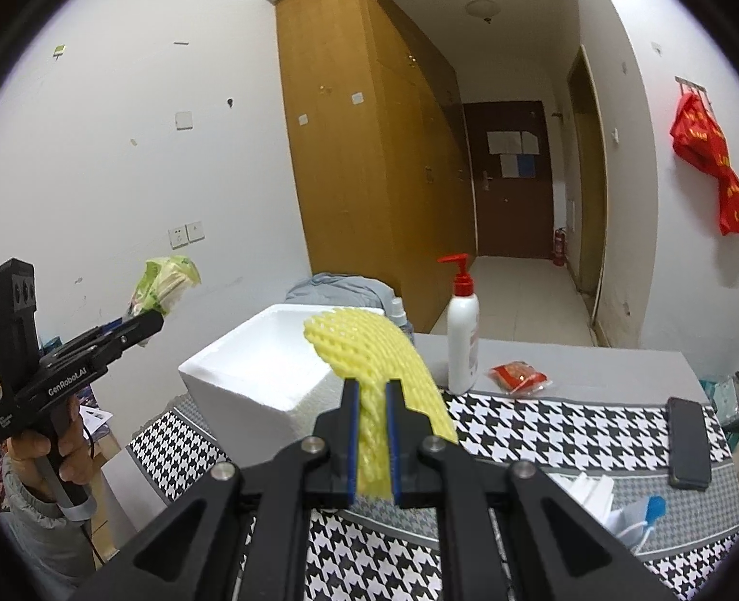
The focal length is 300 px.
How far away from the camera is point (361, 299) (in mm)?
1445

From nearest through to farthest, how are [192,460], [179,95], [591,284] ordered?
[192,460] → [179,95] → [591,284]

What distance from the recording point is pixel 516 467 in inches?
2.33

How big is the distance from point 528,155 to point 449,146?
52.70 inches

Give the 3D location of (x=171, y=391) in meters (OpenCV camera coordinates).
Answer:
(-0.866, 0.388, 1.028)

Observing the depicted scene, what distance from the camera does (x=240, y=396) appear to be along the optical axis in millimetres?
214

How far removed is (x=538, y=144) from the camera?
2802 mm

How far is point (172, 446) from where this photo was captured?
355mm

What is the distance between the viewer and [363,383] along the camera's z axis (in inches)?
4.78

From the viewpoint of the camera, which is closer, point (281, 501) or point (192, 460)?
point (281, 501)

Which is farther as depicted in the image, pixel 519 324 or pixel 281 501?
pixel 519 324

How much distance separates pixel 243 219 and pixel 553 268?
128.22 inches

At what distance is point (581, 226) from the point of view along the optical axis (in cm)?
212.9

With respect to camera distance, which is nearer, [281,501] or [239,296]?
[281,501]

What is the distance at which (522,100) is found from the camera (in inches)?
104.23

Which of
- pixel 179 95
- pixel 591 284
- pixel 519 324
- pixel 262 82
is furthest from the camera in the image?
pixel 591 284

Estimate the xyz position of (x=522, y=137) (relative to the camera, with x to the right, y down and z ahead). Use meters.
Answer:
(1.868, -2.026, 2.876)

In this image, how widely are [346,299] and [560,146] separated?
129.71 inches

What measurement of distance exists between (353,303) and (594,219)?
88.44 inches

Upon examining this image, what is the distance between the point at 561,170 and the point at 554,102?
0.897 meters

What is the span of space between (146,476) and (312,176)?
1606mm

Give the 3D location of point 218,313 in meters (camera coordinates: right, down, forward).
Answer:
(-0.712, 0.057, 1.259)

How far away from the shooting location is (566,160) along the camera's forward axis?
249.8cm
